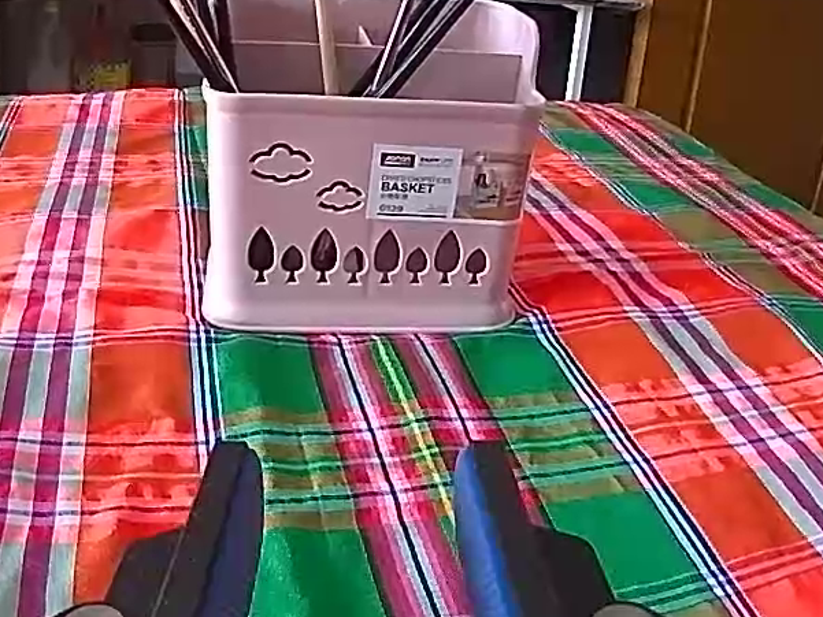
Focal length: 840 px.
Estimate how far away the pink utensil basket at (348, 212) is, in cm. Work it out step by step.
Actual size: about 13.8 cm
Opposite edges: (208, 158), (527, 172)
Size in pixels = sqrt((527 - 208)^2 + (172 - 158)^2) = 319 px
Distance from the camera = focal length * actual size / size in pixels = 840 * 13.8 / 319 = 36.3 cm
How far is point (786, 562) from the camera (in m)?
0.26
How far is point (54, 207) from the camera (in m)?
0.47
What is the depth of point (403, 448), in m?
0.31
